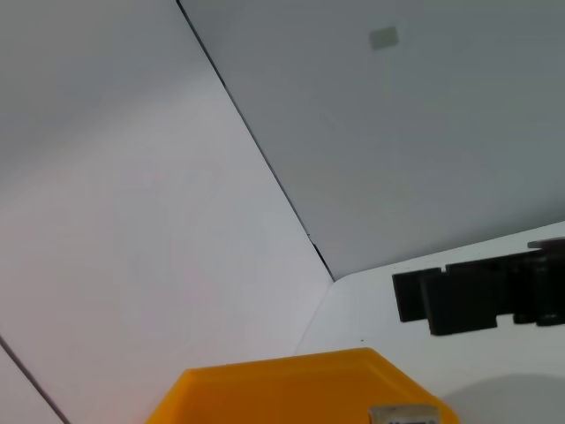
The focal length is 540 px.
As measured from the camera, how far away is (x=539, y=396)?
39.4 cm

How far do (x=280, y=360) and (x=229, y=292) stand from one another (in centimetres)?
19.4

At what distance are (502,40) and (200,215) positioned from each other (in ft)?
1.145

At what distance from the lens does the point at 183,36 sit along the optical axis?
0.622 meters

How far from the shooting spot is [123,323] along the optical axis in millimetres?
445

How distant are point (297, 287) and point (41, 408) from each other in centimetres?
34.8

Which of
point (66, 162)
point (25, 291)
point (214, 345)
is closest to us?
point (25, 291)

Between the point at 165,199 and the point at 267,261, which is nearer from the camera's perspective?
the point at 165,199

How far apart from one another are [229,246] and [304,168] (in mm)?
157

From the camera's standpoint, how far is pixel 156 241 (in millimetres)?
500

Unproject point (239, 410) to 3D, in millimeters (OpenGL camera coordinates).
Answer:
(-28, -151, -417)

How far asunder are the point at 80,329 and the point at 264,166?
33.4cm

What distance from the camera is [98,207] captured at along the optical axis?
45.8cm

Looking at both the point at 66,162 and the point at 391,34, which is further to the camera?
the point at 391,34

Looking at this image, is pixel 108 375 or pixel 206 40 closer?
pixel 108 375

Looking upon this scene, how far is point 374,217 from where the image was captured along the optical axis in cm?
67.2

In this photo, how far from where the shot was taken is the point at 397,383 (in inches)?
13.25

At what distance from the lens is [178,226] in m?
0.528

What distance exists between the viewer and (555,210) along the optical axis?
23.40 inches

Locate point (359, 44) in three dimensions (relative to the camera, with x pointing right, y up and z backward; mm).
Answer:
(90, 183, -583)

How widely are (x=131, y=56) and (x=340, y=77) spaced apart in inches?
8.88

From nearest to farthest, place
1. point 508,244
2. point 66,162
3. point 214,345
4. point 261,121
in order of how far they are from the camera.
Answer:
point 66,162
point 214,345
point 508,244
point 261,121

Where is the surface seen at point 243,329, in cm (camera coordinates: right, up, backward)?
(-3.5, -12.0, -56.3)
